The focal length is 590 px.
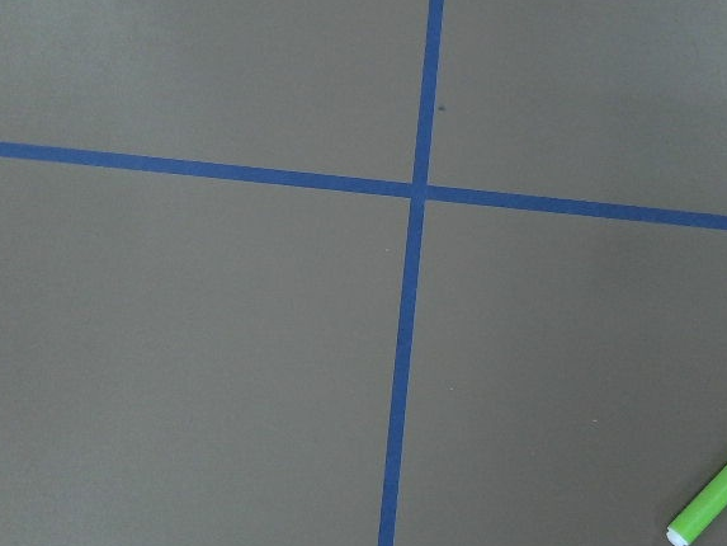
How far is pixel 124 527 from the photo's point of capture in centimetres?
38.5

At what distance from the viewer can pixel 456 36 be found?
16.04 inches

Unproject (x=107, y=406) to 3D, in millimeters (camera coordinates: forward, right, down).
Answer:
(391, -169, 88)

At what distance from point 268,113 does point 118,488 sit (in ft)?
0.879

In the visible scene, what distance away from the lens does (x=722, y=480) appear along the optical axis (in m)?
0.374

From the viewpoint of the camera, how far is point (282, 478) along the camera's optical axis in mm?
387

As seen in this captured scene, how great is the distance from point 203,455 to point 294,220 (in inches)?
6.56

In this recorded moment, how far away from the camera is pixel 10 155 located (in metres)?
0.404

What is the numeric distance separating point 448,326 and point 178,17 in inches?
11.09

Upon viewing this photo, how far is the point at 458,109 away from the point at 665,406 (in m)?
0.243

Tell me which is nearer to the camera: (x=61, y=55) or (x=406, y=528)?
(x=406, y=528)

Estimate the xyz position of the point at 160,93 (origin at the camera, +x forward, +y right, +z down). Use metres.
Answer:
(0.406, -0.138, -0.122)

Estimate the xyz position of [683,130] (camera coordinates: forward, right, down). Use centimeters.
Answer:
(40.1, 22.0, -9.8)

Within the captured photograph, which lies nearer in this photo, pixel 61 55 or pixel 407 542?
pixel 407 542

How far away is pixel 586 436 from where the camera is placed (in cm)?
38.7

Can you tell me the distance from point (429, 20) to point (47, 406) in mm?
366

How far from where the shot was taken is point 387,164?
0.401 m

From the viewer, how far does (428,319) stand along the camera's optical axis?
39.3cm

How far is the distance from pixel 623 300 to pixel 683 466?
0.117 m

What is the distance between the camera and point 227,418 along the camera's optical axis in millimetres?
390
